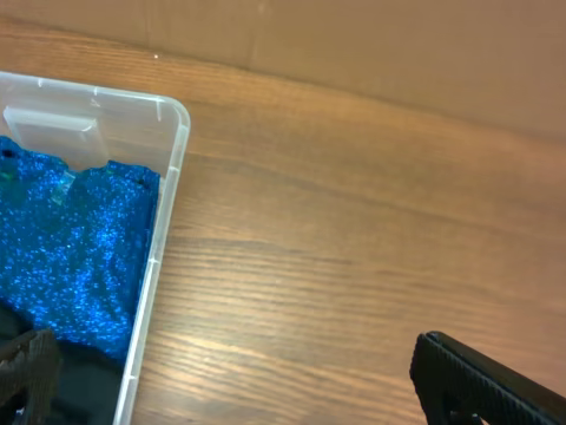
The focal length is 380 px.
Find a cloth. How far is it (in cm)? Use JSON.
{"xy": [51, 236], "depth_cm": 35.4}
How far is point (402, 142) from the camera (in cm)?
52.9
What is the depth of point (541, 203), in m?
0.511
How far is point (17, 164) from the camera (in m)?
0.383
